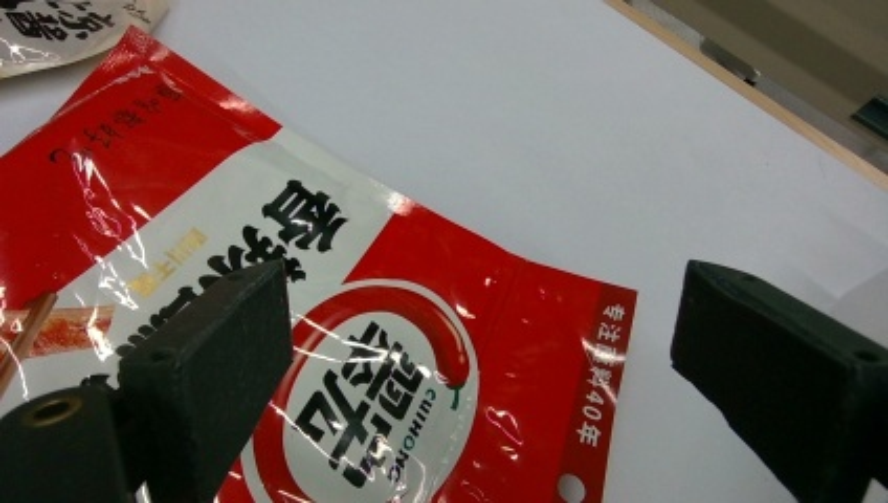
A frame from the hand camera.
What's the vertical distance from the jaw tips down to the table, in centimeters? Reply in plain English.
The tips are 5.5 cm up.
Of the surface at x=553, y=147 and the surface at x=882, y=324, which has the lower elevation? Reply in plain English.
The surface at x=553, y=147 is lower.
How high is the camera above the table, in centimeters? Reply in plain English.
It's 14.4 cm up.
